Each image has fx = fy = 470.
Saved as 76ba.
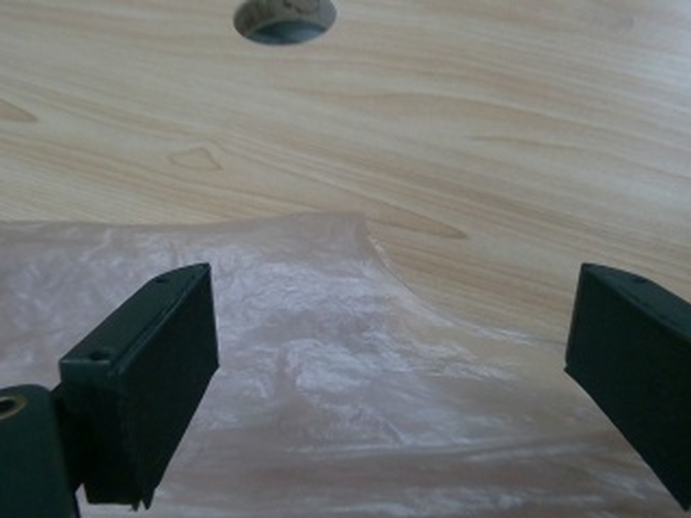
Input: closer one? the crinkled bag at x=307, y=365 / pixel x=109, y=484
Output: pixel x=109, y=484
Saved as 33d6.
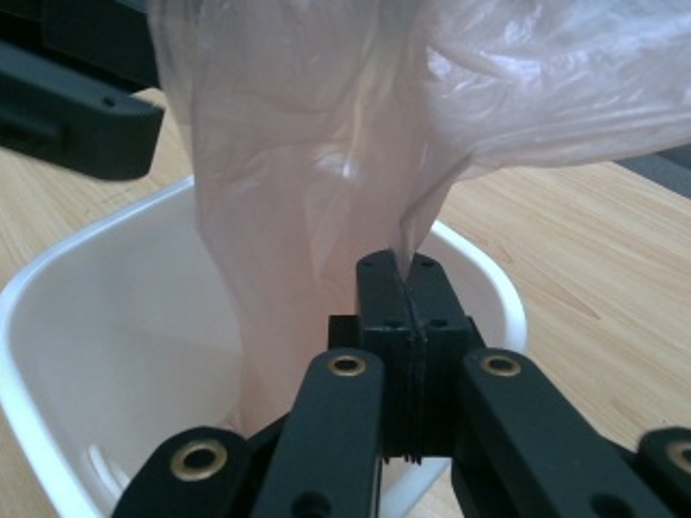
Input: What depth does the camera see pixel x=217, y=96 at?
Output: 0.125 m
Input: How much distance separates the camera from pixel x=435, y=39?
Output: 0.101 m
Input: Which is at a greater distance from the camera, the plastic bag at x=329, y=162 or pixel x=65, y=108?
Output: the plastic bag at x=329, y=162
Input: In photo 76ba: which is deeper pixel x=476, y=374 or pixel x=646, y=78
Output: pixel x=646, y=78
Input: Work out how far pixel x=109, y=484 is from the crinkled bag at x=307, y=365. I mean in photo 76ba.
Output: 0.071 m
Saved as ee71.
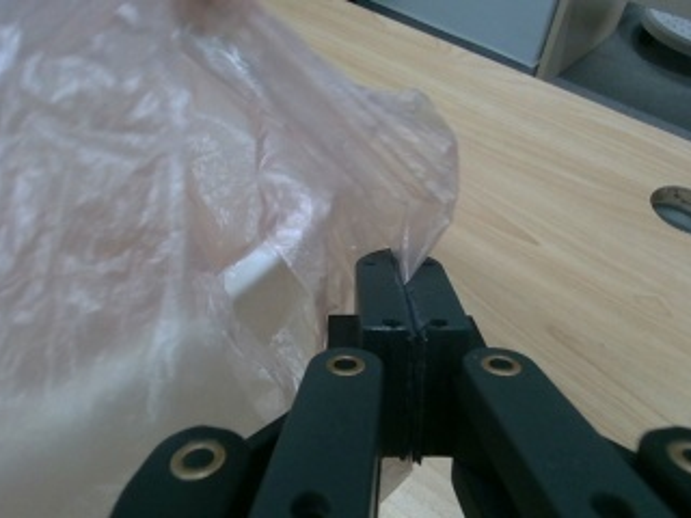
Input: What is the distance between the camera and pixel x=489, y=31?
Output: 1.556 m
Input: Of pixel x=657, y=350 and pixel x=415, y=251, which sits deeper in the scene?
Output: pixel x=657, y=350
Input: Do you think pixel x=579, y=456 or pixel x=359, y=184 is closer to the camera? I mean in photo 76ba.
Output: pixel x=579, y=456
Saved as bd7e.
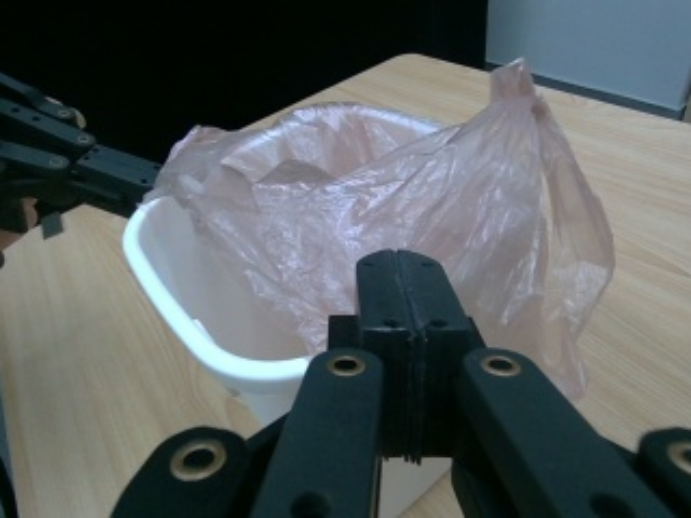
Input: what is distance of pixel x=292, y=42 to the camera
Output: 1.379 m
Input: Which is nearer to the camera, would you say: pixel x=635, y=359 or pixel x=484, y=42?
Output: pixel x=635, y=359
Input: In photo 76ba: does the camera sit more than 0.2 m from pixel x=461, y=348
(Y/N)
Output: N
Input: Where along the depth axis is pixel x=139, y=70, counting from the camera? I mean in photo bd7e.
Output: 1.149 m
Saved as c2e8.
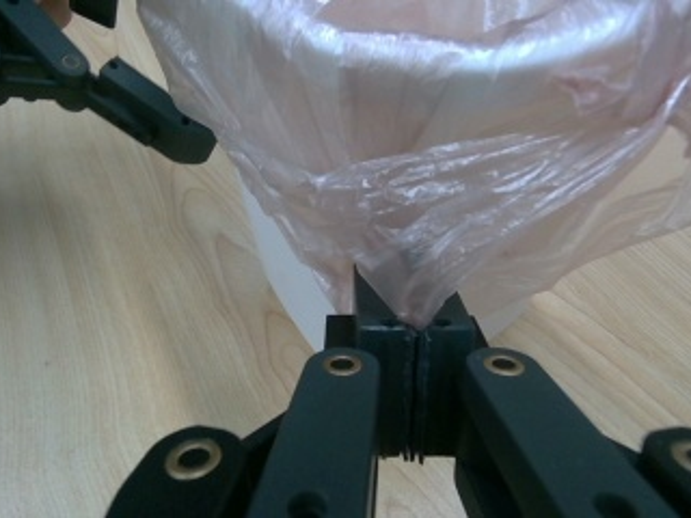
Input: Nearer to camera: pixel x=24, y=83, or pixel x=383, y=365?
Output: pixel x=383, y=365
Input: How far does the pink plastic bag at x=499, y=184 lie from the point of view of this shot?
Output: 0.090 m
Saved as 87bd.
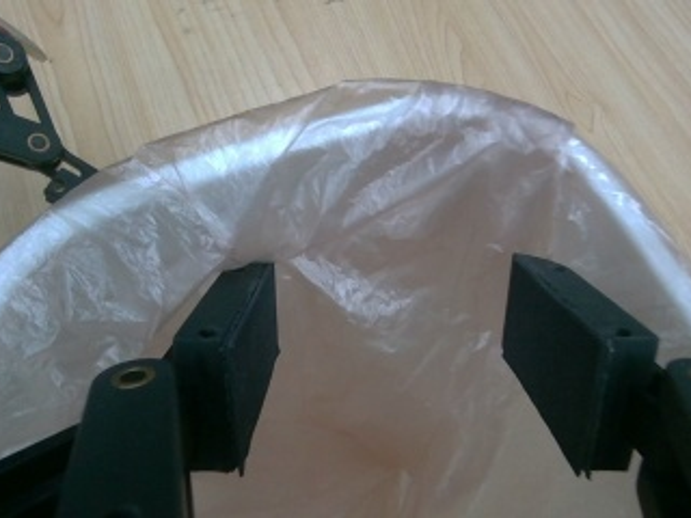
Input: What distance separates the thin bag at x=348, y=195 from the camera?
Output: 0.097 m
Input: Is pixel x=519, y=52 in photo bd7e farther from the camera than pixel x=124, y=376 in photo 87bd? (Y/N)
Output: Y
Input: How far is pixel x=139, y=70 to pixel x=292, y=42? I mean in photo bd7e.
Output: 0.454 m
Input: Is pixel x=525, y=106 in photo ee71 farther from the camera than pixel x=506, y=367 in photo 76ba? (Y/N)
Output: Y
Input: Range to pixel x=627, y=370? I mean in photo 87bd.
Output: 0.069 m
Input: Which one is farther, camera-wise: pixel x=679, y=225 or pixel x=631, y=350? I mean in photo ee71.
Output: pixel x=679, y=225
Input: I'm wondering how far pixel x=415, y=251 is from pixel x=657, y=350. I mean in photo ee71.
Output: 0.214 m
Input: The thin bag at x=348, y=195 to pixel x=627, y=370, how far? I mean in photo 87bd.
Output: 0.058 m
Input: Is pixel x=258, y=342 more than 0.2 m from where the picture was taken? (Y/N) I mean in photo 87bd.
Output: N
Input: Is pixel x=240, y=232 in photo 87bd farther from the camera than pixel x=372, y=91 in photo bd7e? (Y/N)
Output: N
